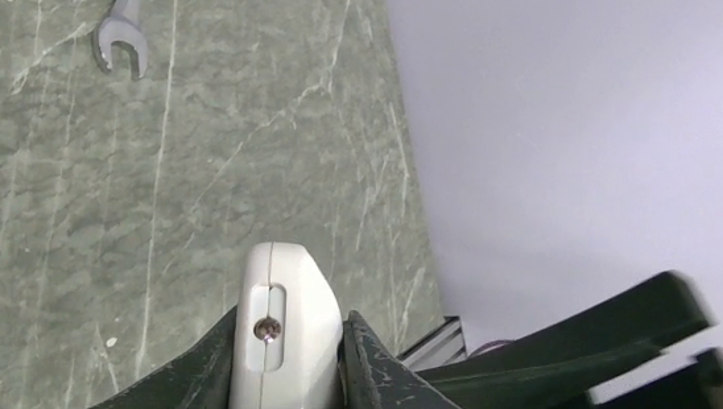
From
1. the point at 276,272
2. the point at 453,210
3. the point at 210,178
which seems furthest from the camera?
the point at 453,210

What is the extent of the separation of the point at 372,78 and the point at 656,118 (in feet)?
1.100

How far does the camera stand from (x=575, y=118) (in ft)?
2.395

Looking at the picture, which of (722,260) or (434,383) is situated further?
(722,260)

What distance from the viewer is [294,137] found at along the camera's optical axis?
1.902 ft

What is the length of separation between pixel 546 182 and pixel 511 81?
13.9 centimetres

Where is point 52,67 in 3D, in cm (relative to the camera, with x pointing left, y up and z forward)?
(20.3, 8.9, 36.6)

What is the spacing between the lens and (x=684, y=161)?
678mm

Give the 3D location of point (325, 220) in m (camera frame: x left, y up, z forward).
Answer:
(0.039, -0.018, 0.601)

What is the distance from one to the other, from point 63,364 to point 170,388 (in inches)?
11.88

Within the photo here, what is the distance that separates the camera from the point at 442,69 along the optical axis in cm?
80.9

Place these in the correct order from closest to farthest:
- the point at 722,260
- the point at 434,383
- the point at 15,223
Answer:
the point at 434,383
the point at 15,223
the point at 722,260

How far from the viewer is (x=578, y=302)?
0.750m

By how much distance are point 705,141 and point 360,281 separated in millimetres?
415

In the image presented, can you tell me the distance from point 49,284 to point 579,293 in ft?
2.069

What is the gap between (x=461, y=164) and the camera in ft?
2.652

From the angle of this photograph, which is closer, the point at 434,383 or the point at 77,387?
the point at 434,383

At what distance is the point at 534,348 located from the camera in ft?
0.644

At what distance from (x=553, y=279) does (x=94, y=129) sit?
0.595 metres

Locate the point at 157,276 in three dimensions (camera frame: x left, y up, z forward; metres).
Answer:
(0.150, -0.053, 0.407)

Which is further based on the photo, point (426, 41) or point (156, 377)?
point (426, 41)

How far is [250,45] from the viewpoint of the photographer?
1.778 ft

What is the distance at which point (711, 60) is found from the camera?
0.656 metres
